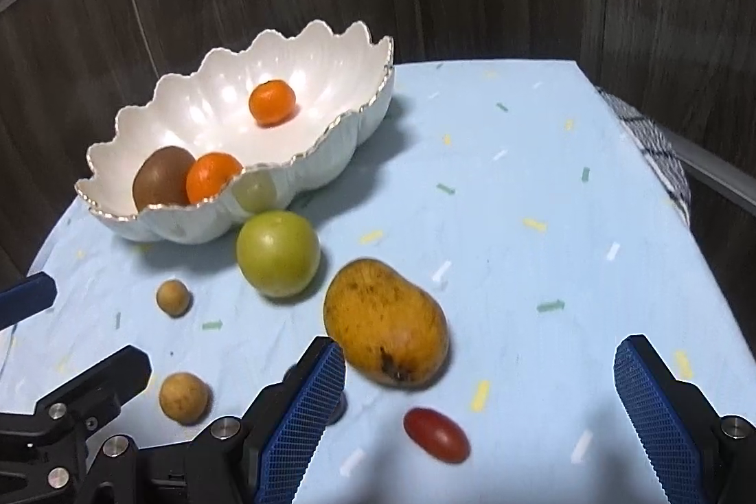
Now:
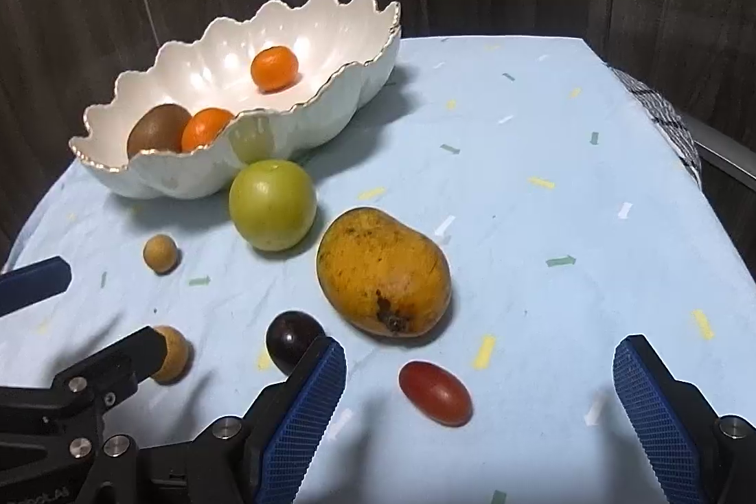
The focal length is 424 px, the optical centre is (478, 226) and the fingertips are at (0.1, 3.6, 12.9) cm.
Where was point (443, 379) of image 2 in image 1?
[443, 423]
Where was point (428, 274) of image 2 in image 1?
[426, 331]
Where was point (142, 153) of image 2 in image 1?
[150, 208]
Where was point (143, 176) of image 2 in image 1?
[150, 225]
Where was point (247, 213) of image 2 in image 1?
[254, 264]
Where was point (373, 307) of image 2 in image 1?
[378, 362]
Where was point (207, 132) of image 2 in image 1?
[210, 179]
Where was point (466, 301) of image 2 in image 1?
[463, 348]
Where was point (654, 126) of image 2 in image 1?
[644, 159]
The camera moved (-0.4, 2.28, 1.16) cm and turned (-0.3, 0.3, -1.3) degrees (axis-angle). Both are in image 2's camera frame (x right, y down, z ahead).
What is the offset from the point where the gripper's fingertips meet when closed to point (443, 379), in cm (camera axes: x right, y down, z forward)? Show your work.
Same point in image 1: (443, 423)
Lens distortion: too large to triangulate
Estimated depth ≈ 14.2 cm
Right of the camera ≈ -1.2 cm
Down from the camera ≈ 5.4 cm
Offset = (right, down, depth) − fingertips = (-1.2, 5.4, 14.2) − (0.1, 3.6, 12.9) = (-1.3, 1.8, 1.3) cm
Between the fingers? no
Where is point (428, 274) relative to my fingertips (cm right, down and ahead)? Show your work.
Same point in image 1: (426, 331)
Lens distortion: small
With the camera's turn undone = (426, 331) rotated by (0.3, -0.3, 1.3) degrees = (421, 327)
Shift in y = 327 − 274 = 53 px
Pixels from centre = 327 − 226 = 101 px
Depth = (focal length × move down − pixels from centre × move ahead) ÷ shift = (424 × 2.28 − 101 × 1.16) ÷ 53 = (966.72 − 117.16) ÷ 53 = 849.56 ÷ 53 = 16.0 cm
Right of the camera = (x − centre x) × depth ÷ focal length = (428 − 478) × 16.0 ÷ 424 = -1.9 cm
Down from the camera = (y − centre y) × depth ÷ focal length = (274 − 226) × 16.0 ÷ 424 = 1.8 cm
Offset = (right, down, depth) − fingertips = (-1.9, 1.8, 16.0) − (0.1, 3.6, 12.9) = (-2.0, -1.8, 3.1) cm
Between the fingers? no
